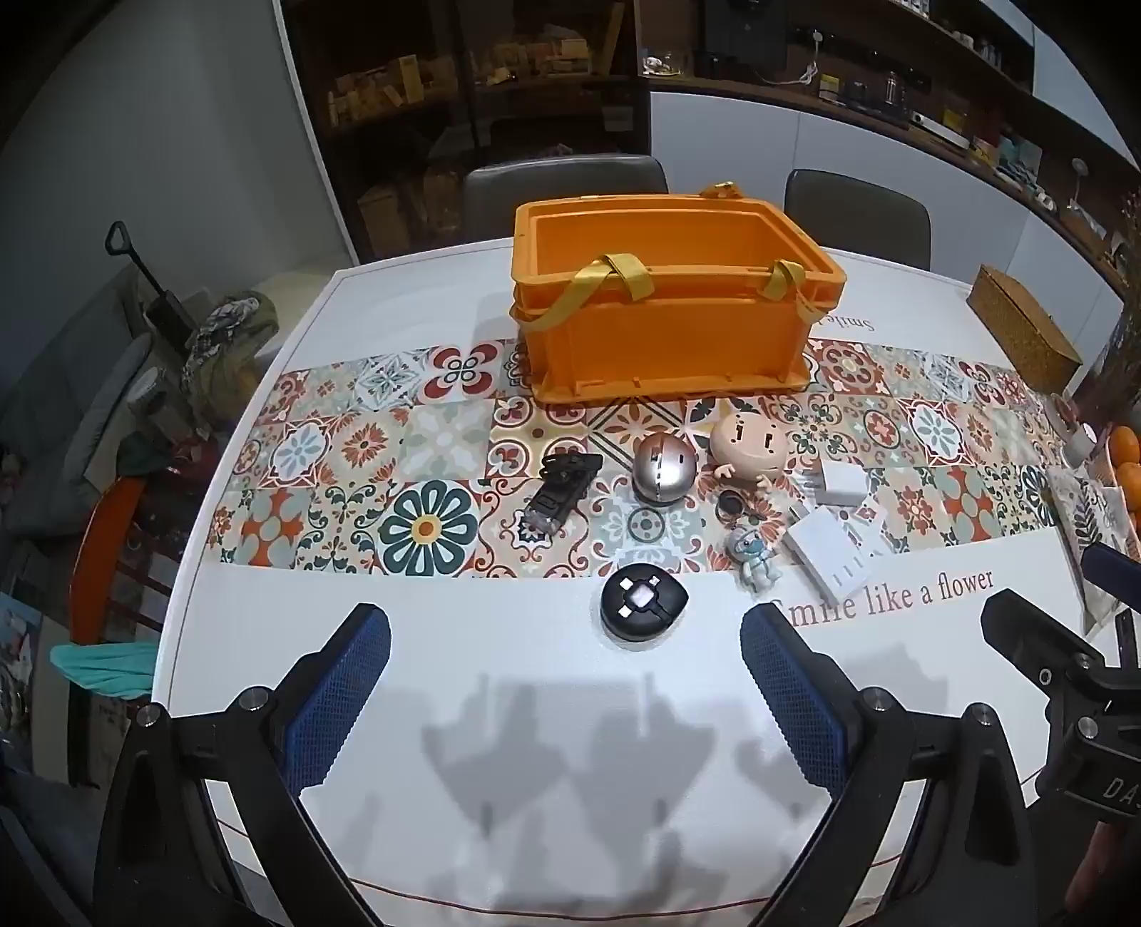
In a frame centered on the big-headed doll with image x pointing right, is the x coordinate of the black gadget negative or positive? Negative.
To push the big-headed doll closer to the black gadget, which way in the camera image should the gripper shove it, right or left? Left.
